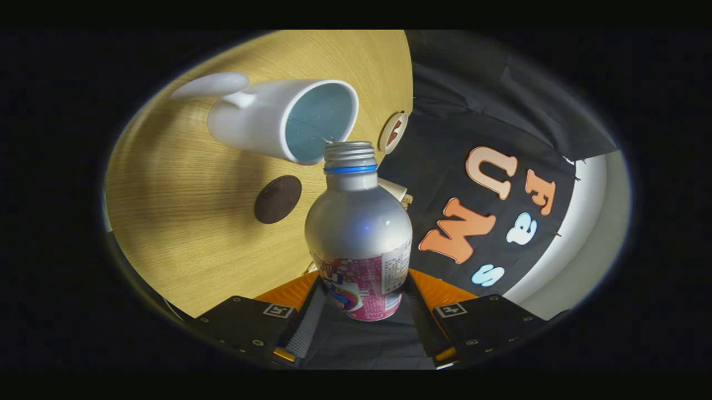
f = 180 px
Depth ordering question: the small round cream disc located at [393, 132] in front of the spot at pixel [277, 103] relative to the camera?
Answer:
no
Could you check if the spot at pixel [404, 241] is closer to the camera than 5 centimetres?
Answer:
no
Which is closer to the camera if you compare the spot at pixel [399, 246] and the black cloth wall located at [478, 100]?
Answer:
the spot at pixel [399, 246]
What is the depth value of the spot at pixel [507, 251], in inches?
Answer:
27.6 inches
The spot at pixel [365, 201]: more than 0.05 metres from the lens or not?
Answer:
yes
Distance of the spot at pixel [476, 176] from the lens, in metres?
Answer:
0.799 metres
